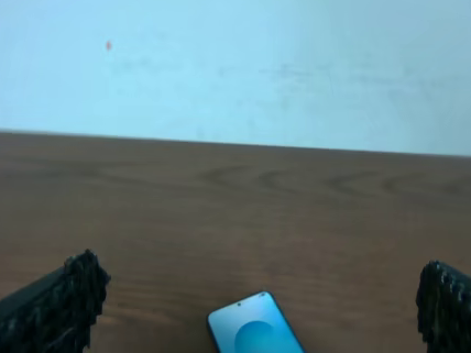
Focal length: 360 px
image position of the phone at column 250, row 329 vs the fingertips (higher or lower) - lower
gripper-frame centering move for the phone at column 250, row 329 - 1.1 cm to the left, then 24.1 cm down
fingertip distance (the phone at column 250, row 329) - 29.7 cm
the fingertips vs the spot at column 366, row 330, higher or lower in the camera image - higher
